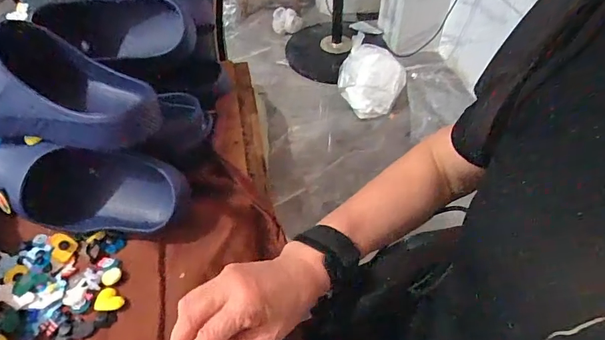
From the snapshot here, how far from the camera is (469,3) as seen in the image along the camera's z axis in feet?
4.75

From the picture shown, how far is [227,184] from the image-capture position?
1.737ft

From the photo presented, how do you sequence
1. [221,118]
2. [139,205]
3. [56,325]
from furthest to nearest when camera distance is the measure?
[221,118], [139,205], [56,325]

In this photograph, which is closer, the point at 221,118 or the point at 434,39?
the point at 221,118

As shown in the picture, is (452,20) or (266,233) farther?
(452,20)

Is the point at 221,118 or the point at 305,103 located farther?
the point at 305,103

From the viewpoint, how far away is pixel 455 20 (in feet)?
5.03

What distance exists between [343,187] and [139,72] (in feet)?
2.75

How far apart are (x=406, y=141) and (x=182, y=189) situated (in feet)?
3.38

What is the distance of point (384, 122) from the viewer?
145.1 centimetres

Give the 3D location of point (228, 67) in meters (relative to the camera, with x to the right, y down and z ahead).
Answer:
(-0.122, -0.169, 0.683)

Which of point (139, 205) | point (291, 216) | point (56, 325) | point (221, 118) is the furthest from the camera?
point (291, 216)

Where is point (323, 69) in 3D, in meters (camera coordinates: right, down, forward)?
(0.083, -0.399, 1.648)

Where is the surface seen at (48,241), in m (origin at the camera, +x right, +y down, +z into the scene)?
(-0.296, 0.084, 0.486)

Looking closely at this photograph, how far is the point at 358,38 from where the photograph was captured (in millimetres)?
1507

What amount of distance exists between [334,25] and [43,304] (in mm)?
1680

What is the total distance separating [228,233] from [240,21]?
1.55 meters

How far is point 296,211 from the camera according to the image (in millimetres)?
1223

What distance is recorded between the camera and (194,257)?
483 millimetres

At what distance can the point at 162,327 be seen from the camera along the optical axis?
16.78 inches

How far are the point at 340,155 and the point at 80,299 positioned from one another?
1.03 meters

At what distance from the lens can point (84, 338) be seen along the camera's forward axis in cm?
42.4

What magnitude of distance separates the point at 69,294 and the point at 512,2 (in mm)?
1372
